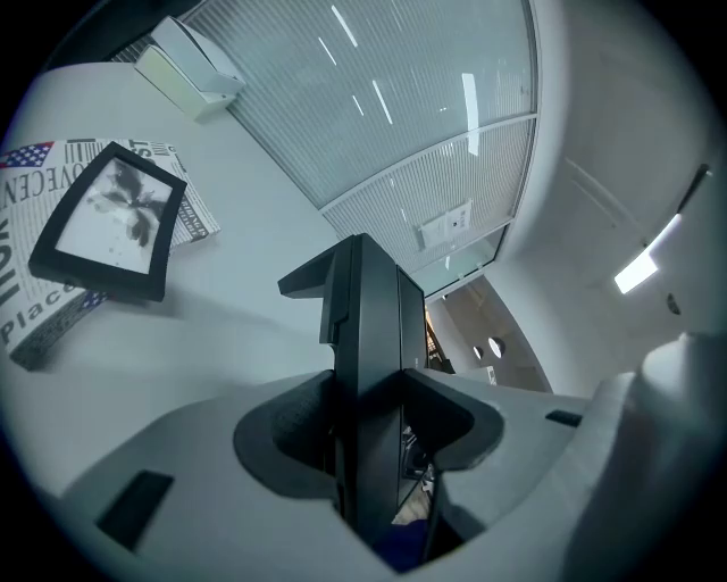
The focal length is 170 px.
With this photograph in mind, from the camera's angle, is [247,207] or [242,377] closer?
[242,377]

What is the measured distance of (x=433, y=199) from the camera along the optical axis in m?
1.020

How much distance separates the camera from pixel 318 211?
0.822 m

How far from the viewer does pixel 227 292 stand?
194 mm

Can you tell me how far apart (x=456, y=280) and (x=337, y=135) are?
2.368m

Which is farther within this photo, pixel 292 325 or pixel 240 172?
pixel 240 172

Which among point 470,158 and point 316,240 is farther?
point 470,158

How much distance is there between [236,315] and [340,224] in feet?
2.912

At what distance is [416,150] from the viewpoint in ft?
2.356

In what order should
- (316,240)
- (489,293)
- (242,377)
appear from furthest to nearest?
(489,293) > (316,240) > (242,377)

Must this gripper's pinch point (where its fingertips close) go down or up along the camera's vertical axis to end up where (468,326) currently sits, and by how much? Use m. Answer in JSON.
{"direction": "down", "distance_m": 1.330}

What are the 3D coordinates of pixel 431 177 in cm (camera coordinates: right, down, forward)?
(38.6, -65.8, 87.7)

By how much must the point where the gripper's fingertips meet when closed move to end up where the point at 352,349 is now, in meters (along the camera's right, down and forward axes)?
(-0.016, -0.018, -0.014)

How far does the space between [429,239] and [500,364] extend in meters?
6.547

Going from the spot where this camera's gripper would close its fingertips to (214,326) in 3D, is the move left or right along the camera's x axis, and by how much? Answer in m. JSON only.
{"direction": "left", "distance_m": 0.180}

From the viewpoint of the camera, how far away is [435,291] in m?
2.428

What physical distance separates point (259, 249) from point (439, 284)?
2.322 metres

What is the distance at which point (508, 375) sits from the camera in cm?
474.7

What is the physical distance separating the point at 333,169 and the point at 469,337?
6671 millimetres

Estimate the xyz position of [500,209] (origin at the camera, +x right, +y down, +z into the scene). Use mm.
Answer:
(1260, -743, 1281)

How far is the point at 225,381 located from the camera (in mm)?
138

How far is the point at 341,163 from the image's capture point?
68.7cm

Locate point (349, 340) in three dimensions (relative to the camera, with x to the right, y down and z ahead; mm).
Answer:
(-10, 31, 99)

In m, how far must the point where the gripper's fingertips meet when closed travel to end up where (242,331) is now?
0.185

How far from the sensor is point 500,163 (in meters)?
0.862

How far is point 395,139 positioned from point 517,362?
24.553 ft

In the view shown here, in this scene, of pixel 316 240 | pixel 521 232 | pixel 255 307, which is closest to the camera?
pixel 255 307
